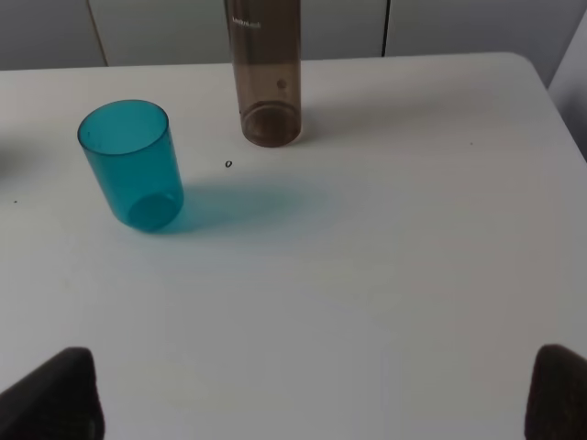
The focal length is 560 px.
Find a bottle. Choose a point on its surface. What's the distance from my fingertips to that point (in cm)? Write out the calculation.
Where the fingertips would meet: pixel (306, 360), depth ≈ 12.0 cm
Bottle: pixel (263, 27), depth ≈ 47.0 cm
Ahead = object depth − fingertip depth = 47.0 − 12.0 = 35.0 cm
Right of the fingertips ≈ -2.9 cm
Down from the fingertips ≈ -19.3 cm
Distance = √(ahead² + right² + down²) = √(35.0² + (-2.9)² + (-19.3)²) = 40.1 cm
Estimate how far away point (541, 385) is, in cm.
11.3
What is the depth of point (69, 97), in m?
0.62
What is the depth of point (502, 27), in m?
0.75
